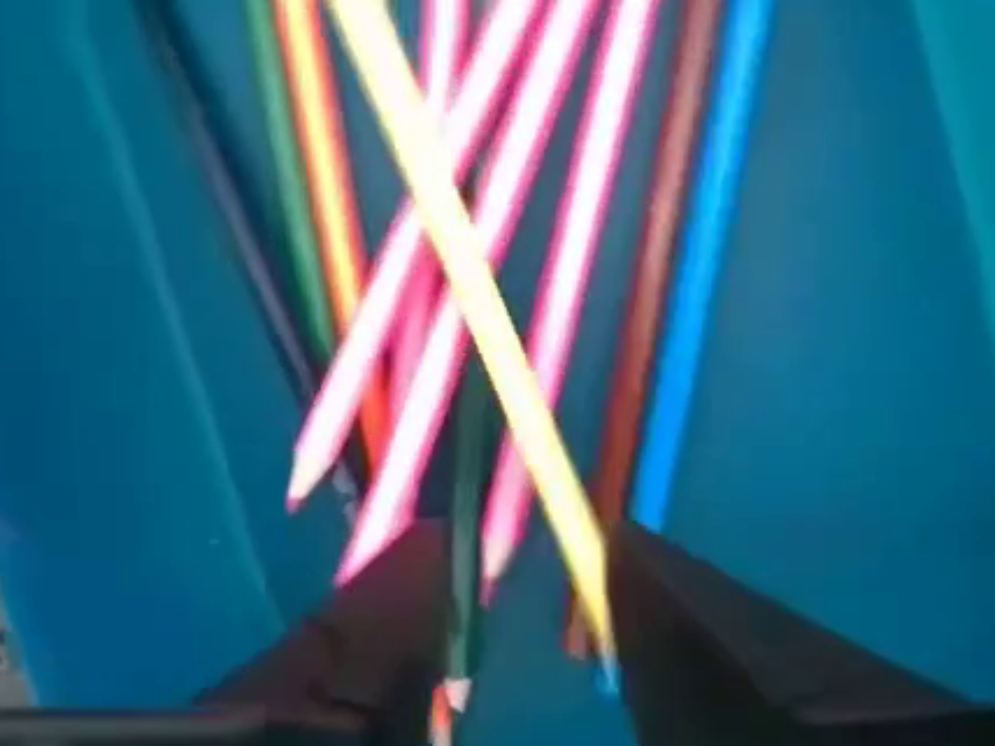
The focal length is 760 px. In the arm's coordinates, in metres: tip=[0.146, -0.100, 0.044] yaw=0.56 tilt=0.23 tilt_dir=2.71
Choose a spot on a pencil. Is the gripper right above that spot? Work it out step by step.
Pencil: at (649, 486)
Spot straight below the gripper: (535, 477)
Error right in the picture ≈ 0.024 m
Error up in the picture ≈ -0.002 m
Picture right, in the arm's axes = (cos(yaw), sin(yaw)) = (cos(0.56), sin(0.56)) = (0.847, 0.531)
Picture up, in the arm's axes = (-sin(yaw), cos(yaw)) = (-0.531, 0.847)
Move = error right × picture right + error up × picture up = 0.024 × (0.847, 0.531) + (-0.002) × (-0.531, 0.847) = (0.021, 0.011) m
Goal = tip + move = (0.146, -0.100) + (0.021, 0.011) = (0.167, -0.089) m
Distance to move = √(0.021² + 0.011²) = 0.024 m
Lined up (within 0.02 m)? 0.024 ≥ 0.02, so no
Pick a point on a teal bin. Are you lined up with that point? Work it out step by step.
Teal bin: at (933, 486)
Spot straight below the gripper: (535, 477)
Error right in the picture ≈ 0.082 m
Error up in the picture ≈ -0.002 m
Picture right, in the arm's axes = (cos(yaw), sin(yaw)) = (cos(0.56), sin(0.56)) = (0.847, 0.531)
Picture up, in the arm's axes = (-sin(yaw), cos(yaw)) = (-0.531, 0.847)
Move = error right × picture right + error up × picture up = 0.082 × (0.847, 0.531) + (-0.002) × (-0.531, 0.847) = (0.071, 0.042) m
Goal = tip + move = (0.146, -0.100) + (0.071, 0.042) = (0.217, -0.058) m
Distance to move = √(0.071² + 0.042²) = 0.082 m
Lined up (within 0.02 m)? 0.082 ≥ 0.02, so no
